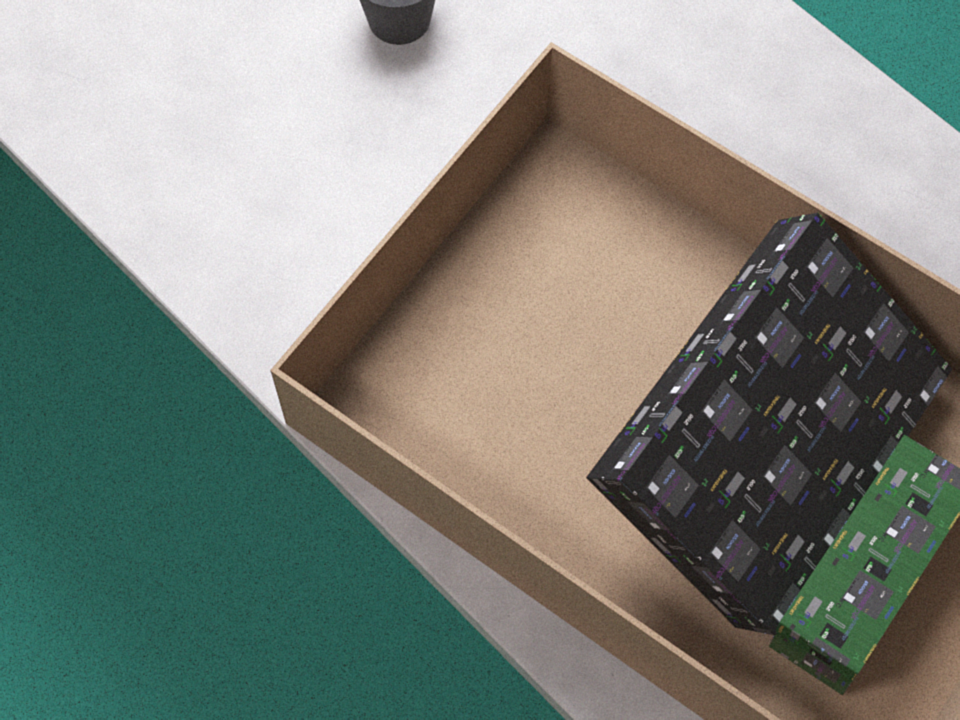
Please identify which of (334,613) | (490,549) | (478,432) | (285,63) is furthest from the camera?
(334,613)

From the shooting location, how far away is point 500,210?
4.914ft

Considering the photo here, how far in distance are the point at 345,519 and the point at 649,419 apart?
87.9 centimetres

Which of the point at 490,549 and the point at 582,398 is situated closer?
the point at 490,549

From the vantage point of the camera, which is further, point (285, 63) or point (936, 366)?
point (285, 63)

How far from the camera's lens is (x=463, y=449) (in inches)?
55.17

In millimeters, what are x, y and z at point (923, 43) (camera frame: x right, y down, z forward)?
(663, -473, 2382)

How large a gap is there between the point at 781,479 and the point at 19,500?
45.67 inches

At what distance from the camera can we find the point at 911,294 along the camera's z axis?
4.531 ft

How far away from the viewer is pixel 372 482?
4.538ft

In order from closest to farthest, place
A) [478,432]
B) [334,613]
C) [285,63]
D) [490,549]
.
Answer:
[490,549]
[478,432]
[285,63]
[334,613]

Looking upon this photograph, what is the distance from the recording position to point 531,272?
1472 mm

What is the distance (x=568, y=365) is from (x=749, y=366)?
201 millimetres

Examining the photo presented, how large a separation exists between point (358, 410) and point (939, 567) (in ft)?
1.71

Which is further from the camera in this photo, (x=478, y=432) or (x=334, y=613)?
(x=334, y=613)

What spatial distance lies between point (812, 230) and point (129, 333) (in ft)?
3.77

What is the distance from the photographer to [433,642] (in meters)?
2.01

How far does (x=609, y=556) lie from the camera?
53.66 inches

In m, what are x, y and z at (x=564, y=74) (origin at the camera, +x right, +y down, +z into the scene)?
(0.077, -0.261, 1.455)

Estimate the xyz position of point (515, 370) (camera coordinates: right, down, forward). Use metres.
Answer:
(0.032, 0.009, 1.432)

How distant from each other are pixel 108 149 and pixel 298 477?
2.251 ft

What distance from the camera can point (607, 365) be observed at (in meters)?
1.44

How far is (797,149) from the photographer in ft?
5.02
